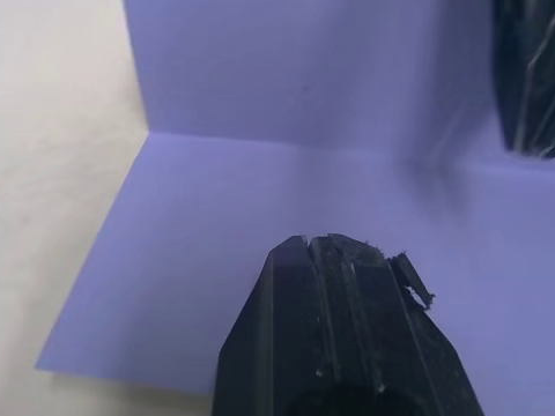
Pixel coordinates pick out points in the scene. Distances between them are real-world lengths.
Q: distance between the spot at (x=186, y=179) and the spot at (x=342, y=119)?
Answer: About 1.8 inches, straight-line.
distance camera the spot at (x=342, y=119)
Answer: Roughly 4.8 inches from the viewpoint.
Compare the spot at (x=104, y=267) with the spot at (x=309, y=332): which one is closer to the camera?
Answer: The spot at (x=309, y=332).
Farther one, the spot at (x=226, y=405) or the spot at (x=229, y=13)?
Answer: The spot at (x=229, y=13) is farther.
Please tell me the depth of the spot at (x=392, y=96) as seen from the camera.
Answer: Roughly 4.5 inches.
Tell me if the spot at (x=186, y=179) is beyond 2 inches from the camera.
Answer: Yep
how far the spot at (x=226, y=405) from the spot at (x=392, y=96)
Answer: The distance is about 3.4 inches.
Measure how far the spot at (x=309, y=332) and the spot at (x=229, y=13) are from each other.
Answer: About 3.2 inches.
